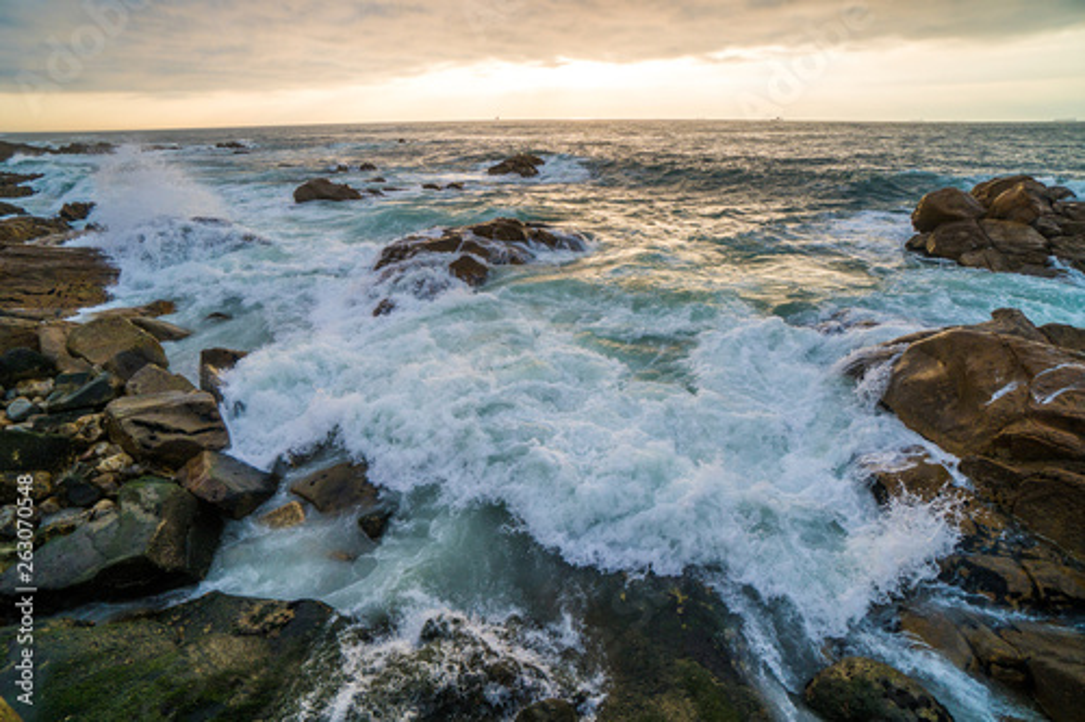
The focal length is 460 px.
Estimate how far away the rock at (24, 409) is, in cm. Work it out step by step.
Edge pixels: (7, 418), (33, 401)
Real span ~ 34.9 cm
Span in pixels = sqrt((33 - 7)**2 + (418 - 401)**2) = 31 px
Depth = focal length * real span / span in pixels = 460 * 34.9 / 31 = 517.9 cm
